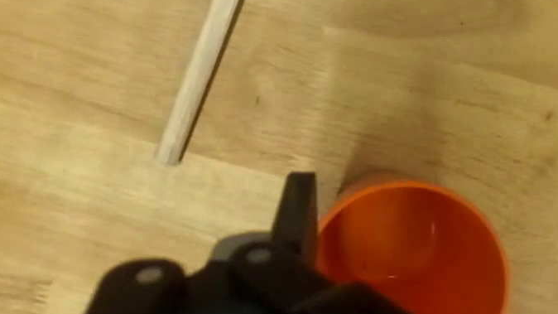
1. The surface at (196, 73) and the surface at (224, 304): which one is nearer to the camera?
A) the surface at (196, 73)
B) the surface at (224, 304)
B
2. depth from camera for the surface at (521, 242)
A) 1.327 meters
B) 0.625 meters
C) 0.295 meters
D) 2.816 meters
C
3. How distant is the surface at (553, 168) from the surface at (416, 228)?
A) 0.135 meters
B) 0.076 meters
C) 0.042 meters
B
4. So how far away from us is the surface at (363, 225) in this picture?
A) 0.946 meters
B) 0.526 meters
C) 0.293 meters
C
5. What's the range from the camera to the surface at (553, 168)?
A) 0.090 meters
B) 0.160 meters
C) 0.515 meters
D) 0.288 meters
D
